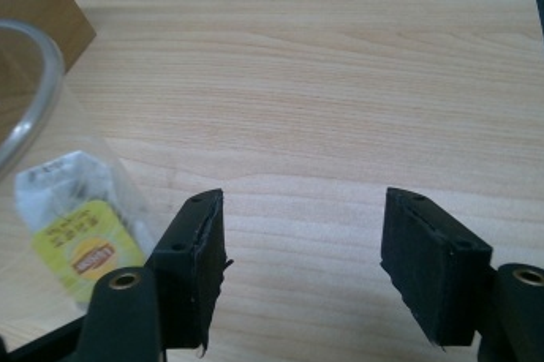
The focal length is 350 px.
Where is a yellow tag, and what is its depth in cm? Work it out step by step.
Location: (86, 245)
Endpoints: (54, 272), (122, 226)
Size in the image = √((122 − 54)² + (272 − 226)²) = 82 px
Real size ≈ 2.8 cm
Distance = focal length × real size ÷ size in the image = 350 × 2.8 ÷ 82 = 12.0 cm
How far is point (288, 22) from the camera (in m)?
0.22
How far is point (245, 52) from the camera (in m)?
0.21
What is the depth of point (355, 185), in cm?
15.1
